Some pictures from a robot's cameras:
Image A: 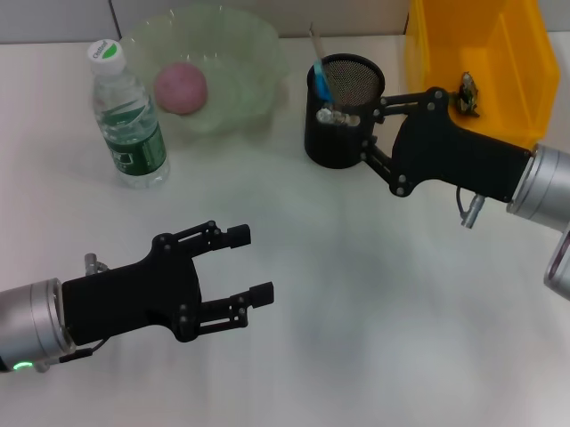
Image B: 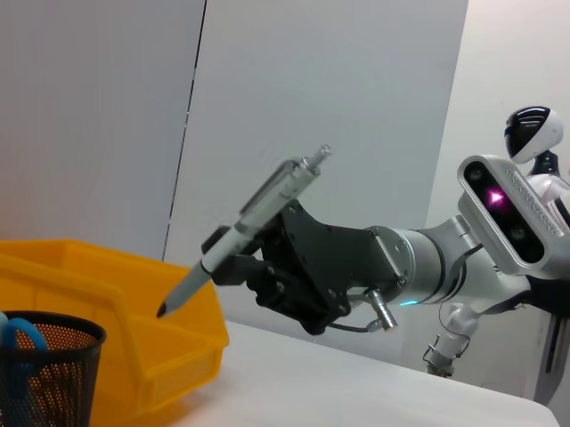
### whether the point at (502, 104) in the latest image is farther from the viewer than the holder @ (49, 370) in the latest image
Yes.

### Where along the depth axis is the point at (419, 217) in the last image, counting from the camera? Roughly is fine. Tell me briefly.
Roughly 81 cm.

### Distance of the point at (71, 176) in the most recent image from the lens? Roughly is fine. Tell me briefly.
Close to 65 cm.

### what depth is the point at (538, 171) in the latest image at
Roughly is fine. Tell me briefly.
203 cm or so.

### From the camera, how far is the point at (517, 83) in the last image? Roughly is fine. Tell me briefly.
Depth: 240 cm.

